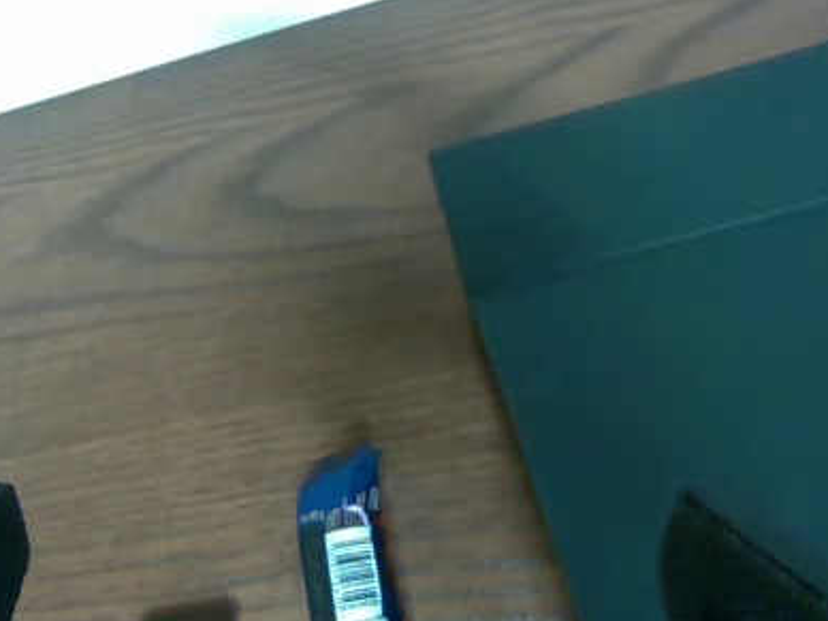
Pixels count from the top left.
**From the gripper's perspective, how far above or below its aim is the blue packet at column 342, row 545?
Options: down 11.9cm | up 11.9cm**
down 11.9cm

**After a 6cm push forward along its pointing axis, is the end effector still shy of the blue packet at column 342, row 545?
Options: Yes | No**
Yes

